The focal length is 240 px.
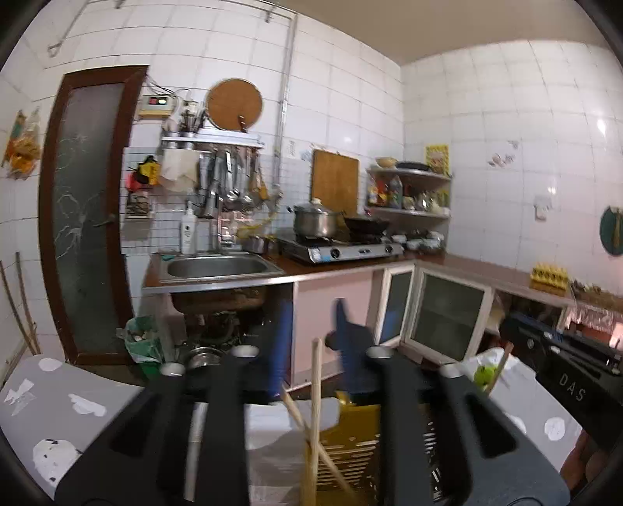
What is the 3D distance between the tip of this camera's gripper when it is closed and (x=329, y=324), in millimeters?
1180

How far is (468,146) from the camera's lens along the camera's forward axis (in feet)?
5.150

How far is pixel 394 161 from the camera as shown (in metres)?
1.780

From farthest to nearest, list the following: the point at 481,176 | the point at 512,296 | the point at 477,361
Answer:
the point at 481,176
the point at 512,296
the point at 477,361

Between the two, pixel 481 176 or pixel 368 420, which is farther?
pixel 481 176

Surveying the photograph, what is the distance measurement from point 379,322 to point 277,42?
206.2 centimetres

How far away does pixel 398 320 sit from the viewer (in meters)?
1.526

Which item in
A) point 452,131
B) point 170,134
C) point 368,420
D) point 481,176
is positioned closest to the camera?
point 368,420

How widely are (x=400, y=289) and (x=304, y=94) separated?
1496 mm

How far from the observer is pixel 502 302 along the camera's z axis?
104.5cm

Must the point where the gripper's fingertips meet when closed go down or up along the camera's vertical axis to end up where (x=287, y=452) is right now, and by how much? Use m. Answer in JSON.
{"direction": "down", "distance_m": 0.216}

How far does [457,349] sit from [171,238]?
1852 millimetres

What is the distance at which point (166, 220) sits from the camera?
1.167 meters

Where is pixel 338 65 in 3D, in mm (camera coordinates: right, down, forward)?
(230, -1513, 1574)

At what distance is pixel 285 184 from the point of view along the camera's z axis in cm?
152.2

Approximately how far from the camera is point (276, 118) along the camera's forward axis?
55.34 inches

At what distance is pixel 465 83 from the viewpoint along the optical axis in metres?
1.430

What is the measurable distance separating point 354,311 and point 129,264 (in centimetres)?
132.9

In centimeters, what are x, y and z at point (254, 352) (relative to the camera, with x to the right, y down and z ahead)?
(-2.3, 4.2, 8.7)

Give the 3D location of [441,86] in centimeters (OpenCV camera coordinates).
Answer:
(123.4, -152.6, 164.5)

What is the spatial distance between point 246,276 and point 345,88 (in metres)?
1.690

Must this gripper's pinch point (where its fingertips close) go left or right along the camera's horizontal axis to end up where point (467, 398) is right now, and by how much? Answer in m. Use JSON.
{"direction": "right", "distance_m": 0.053}

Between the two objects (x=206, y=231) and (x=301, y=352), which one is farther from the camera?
(x=206, y=231)

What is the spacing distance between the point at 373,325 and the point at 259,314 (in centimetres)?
68.8

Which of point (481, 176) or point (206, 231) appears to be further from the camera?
point (481, 176)

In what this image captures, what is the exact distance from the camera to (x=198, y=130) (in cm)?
112.5

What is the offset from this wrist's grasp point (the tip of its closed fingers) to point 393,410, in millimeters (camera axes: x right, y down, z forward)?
(25, 14, -74)
